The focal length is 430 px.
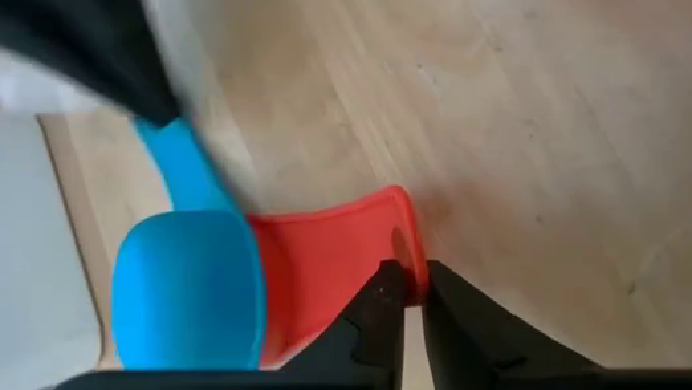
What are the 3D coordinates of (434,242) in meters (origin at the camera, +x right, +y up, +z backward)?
(0.024, -0.013, -0.115)

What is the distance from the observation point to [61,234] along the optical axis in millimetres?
274

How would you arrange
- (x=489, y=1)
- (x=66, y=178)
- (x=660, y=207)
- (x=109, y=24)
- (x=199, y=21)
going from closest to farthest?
(x=660, y=207), (x=489, y=1), (x=109, y=24), (x=199, y=21), (x=66, y=178)

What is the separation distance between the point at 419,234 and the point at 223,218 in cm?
6.9

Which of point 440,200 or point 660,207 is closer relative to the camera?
point 660,207

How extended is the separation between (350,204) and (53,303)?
0.702ft

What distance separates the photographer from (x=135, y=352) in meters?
0.14

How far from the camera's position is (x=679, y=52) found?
7.8 centimetres

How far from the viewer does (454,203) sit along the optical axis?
0.11m

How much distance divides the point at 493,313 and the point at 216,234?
98mm

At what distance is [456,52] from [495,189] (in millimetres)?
36

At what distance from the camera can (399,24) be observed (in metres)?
0.12

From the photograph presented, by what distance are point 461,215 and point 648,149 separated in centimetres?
4.4

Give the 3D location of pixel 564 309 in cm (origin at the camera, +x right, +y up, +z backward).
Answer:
(5.0, -2.6, -9.4)

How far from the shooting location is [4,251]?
24.8 cm

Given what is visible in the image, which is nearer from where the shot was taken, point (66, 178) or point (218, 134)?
point (218, 134)

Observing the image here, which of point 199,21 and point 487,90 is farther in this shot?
point 199,21

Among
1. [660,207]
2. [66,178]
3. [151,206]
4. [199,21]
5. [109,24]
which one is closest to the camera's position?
[660,207]

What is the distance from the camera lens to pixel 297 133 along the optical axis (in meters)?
0.14

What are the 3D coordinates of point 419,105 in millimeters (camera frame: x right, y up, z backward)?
(20, 24, -115)

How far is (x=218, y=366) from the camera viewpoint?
0.13m

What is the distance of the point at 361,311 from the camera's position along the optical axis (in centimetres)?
7.6

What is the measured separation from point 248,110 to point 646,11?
124mm
